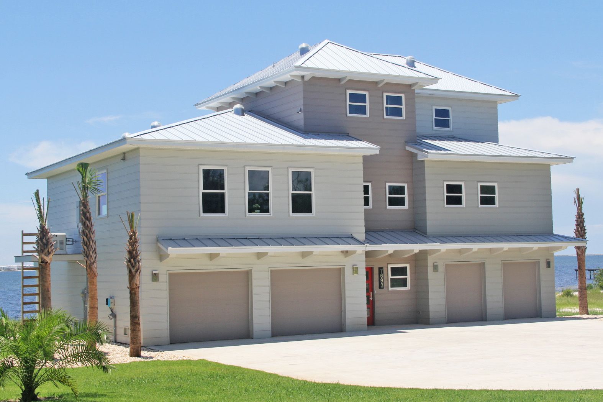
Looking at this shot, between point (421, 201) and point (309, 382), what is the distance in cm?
1288

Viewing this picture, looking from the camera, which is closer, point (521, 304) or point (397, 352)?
point (397, 352)

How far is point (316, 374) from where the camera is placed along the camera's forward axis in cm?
1390

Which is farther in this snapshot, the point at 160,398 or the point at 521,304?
the point at 521,304

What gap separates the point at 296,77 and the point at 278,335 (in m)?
8.15

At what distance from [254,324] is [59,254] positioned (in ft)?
24.0

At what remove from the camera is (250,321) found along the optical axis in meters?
20.7

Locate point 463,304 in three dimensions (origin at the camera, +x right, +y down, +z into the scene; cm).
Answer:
(560, 356, 2505)

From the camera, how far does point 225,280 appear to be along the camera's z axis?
20531 millimetres

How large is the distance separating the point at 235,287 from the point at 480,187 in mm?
9921

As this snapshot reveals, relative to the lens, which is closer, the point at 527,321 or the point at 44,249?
the point at 44,249

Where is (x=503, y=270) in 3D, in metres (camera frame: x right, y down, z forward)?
(7.16, 2.48, 25.77)

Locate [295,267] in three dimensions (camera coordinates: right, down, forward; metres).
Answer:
(-0.18, 1.95, 21.39)

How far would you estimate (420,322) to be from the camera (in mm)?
24500

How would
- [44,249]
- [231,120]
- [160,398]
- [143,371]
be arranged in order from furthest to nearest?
[231,120] > [44,249] > [143,371] > [160,398]

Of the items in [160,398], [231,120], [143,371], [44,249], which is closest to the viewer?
[160,398]

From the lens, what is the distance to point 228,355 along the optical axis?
17.1m

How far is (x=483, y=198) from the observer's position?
25.6 m

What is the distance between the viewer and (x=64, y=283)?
24969mm

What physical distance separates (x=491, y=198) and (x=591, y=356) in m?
10.6

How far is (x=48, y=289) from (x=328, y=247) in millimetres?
7685

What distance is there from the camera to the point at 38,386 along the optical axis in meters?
13.0

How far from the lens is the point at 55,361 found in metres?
11.6
